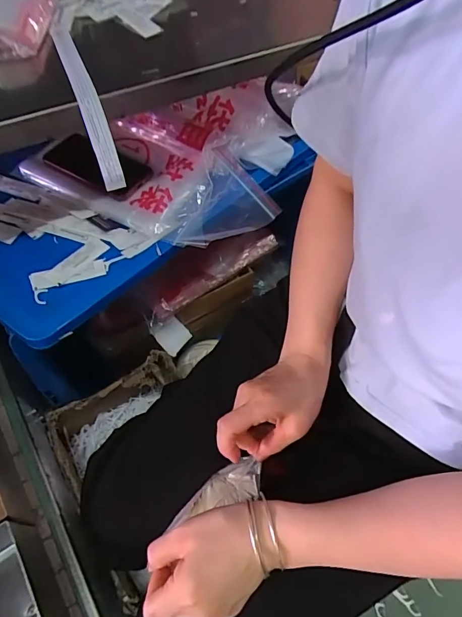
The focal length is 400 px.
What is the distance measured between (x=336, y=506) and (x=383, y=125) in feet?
0.950

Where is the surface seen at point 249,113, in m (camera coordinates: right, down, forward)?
(0.030, -0.311, 0.638)

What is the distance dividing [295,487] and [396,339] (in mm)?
211

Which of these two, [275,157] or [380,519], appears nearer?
[380,519]

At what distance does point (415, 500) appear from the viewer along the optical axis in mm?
314

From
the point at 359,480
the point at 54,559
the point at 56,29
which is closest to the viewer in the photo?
the point at 359,480

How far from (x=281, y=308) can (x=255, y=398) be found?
0.635 ft

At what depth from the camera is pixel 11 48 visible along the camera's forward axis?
1.545 feet

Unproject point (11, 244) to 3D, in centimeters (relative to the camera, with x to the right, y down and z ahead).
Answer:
(-31.0, -9.1, 56.5)

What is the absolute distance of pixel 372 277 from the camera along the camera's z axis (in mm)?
296

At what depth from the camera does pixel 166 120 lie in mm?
623

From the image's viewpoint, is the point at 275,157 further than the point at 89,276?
Yes

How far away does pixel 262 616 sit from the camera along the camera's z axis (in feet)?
1.267

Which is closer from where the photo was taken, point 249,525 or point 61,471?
point 249,525

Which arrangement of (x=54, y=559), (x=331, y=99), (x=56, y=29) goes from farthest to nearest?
(x=56, y=29) > (x=54, y=559) > (x=331, y=99)

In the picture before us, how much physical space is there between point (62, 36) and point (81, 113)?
16.5cm

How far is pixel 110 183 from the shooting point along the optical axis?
44.0 centimetres

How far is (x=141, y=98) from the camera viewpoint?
0.466 metres

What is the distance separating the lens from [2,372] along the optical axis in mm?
603

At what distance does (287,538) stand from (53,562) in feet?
1.003

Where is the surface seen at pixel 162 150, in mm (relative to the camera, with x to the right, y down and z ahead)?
(-109, -250, 633)

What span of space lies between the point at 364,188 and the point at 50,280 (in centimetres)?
40.7

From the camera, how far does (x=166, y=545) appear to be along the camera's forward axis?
1.071 ft
